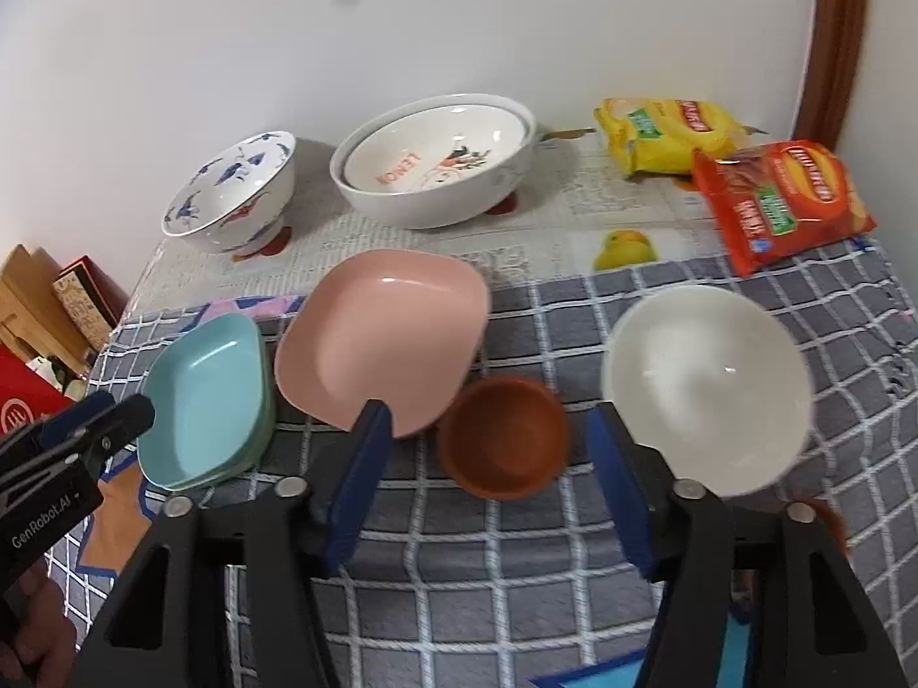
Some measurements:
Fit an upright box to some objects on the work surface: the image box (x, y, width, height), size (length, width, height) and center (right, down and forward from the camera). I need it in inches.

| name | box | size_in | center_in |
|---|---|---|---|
| brown bowl | [438, 375, 131, 125] | [2.7, 2.6, 1.0] | [1.0, 2.2, 8.9] |

